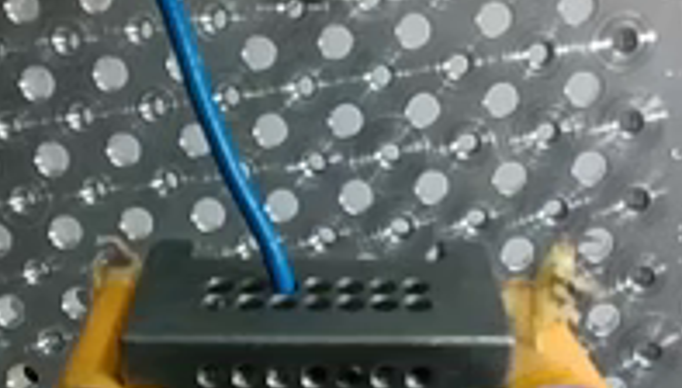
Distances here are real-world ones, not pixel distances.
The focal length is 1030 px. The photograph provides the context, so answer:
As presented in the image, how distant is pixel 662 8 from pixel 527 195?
0.183 ft

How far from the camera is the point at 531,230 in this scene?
0.27 m

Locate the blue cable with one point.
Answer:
(199, 91)

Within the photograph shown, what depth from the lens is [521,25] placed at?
0.861 feet

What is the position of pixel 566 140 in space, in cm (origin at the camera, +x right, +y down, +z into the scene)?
(5.7, -1.3, 26.5)

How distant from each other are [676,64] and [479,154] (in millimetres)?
52

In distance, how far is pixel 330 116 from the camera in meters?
0.27

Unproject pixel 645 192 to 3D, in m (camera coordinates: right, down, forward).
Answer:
(0.077, 0.000, 0.266)

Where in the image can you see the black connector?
(309, 320)

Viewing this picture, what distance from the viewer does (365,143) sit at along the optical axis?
0.884ft

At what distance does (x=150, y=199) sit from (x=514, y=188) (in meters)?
0.10

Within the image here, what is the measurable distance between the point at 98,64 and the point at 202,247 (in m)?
0.06

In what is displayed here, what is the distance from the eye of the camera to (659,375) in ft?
0.89

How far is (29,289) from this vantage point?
283 mm

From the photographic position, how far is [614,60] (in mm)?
262

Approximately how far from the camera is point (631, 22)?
0.26 m
